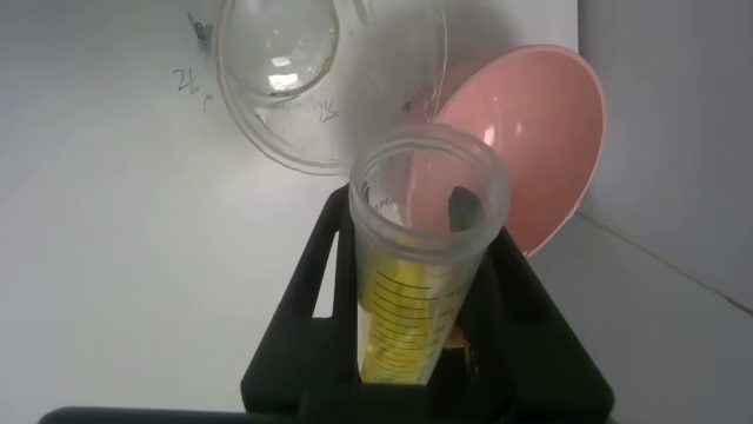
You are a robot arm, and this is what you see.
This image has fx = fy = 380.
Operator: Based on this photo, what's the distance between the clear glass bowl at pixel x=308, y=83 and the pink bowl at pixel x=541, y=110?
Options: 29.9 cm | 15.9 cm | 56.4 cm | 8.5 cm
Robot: 15.9 cm
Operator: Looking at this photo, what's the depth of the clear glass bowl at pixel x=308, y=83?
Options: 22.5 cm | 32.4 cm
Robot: 22.5 cm
